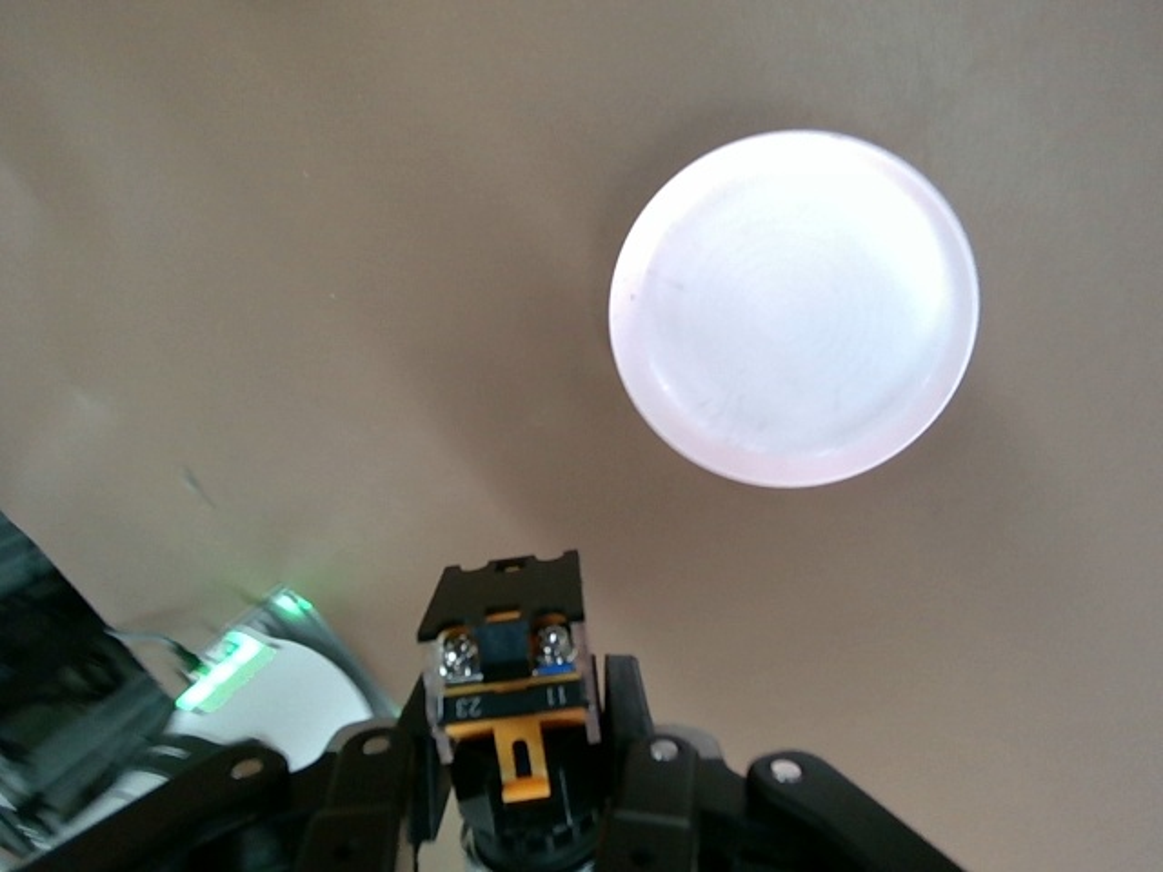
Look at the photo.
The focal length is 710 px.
Let me know the depth of the orange switch. Answer in cm.
It's roughly 11.9 centimetres from the lens.
Planning a pinch grasp: is the pink plate narrower than the 40 centimetres finger gap? Yes or no?
yes
